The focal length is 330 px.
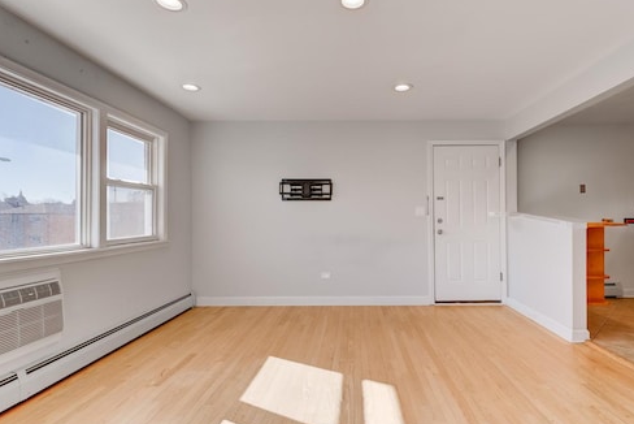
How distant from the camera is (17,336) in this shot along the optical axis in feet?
7.05

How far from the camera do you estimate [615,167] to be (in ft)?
13.6

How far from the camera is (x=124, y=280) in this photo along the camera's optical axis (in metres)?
3.14

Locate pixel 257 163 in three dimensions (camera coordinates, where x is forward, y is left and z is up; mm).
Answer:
(4339, 722, 613)

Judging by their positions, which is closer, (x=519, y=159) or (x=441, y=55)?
(x=441, y=55)

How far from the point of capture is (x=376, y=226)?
419 centimetres

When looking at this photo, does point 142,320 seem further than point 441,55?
Yes

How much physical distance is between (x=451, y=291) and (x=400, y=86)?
2580mm

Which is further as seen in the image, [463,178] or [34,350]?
[463,178]

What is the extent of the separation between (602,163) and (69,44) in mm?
5848

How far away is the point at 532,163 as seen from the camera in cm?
422

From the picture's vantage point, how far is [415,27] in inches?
83.1

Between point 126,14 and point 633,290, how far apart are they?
6134mm

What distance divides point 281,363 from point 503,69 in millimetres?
2960

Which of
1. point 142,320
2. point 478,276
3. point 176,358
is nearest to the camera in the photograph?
point 176,358

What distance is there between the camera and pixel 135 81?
3.21 metres

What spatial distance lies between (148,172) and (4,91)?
1526mm

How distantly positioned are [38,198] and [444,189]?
3.90 metres

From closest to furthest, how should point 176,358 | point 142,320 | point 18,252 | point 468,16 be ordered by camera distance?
1. point 468,16
2. point 18,252
3. point 176,358
4. point 142,320

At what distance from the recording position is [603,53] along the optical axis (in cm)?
231

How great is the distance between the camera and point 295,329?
10.9 feet

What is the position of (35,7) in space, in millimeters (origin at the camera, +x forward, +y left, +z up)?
(2142, 1616, 1187)

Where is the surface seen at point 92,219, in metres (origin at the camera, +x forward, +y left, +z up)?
(2.87, 1.77, -0.06)
